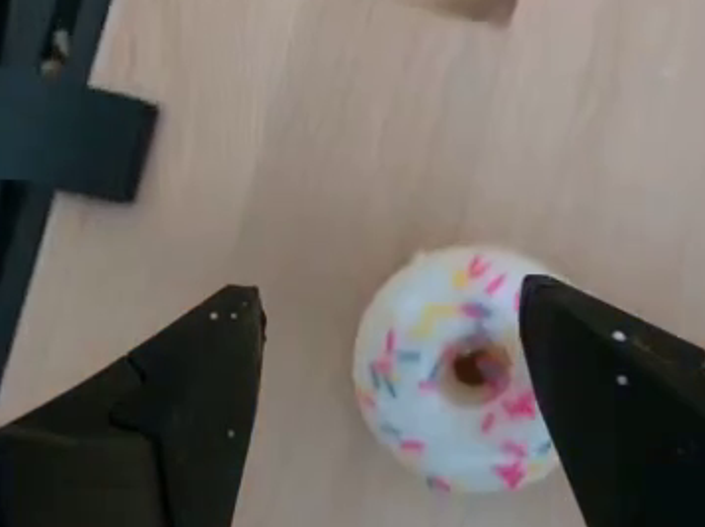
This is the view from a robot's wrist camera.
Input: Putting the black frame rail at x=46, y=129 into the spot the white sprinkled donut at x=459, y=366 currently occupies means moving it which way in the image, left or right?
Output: right
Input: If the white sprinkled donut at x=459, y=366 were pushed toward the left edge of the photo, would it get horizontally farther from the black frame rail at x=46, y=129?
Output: no
